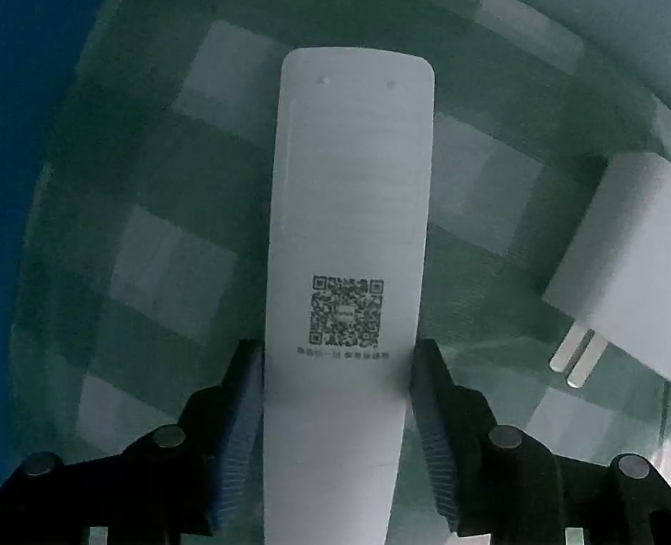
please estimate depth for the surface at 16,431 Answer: 0.140 m
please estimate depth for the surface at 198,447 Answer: 0.077 m
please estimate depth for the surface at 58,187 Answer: 0.125 m
